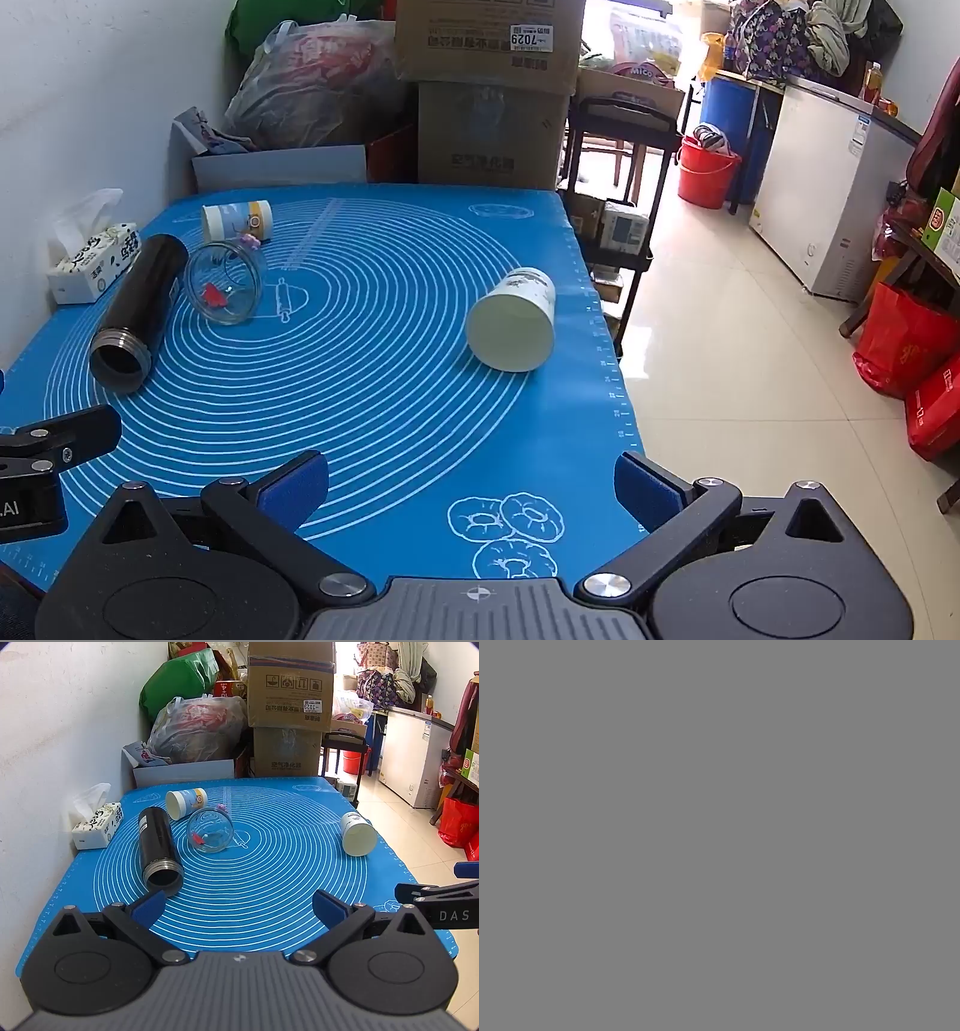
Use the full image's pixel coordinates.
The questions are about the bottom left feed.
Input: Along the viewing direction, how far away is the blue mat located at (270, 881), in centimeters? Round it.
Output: approximately 34cm
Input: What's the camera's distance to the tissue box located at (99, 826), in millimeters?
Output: approximately 403mm
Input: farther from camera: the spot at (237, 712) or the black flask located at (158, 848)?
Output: the spot at (237, 712)
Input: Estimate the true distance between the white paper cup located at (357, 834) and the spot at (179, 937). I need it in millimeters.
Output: approximately 331mm
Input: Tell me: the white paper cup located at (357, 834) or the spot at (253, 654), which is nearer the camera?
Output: the white paper cup located at (357, 834)
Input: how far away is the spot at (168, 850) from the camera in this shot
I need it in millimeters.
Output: approximately 322mm
